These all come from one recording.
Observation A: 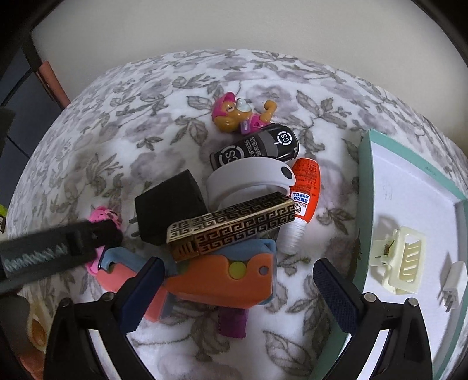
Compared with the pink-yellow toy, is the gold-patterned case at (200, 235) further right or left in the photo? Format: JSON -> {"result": "right"}
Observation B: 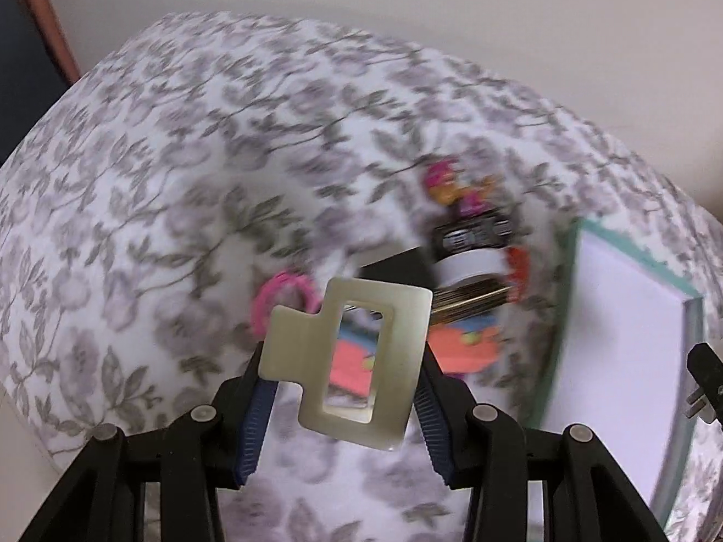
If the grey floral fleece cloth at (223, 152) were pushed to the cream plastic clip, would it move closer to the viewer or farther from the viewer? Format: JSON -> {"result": "closer"}
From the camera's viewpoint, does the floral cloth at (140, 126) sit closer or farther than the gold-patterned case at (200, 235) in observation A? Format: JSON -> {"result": "farther"}
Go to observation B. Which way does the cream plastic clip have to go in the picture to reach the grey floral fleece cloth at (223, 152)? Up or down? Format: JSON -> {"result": "up"}
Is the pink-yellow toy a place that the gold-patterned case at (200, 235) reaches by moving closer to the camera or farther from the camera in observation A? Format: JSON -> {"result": "farther"}
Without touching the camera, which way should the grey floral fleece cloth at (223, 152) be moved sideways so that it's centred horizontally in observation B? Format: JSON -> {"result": "right"}
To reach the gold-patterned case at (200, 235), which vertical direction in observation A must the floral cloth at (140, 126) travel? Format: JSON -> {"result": "down"}
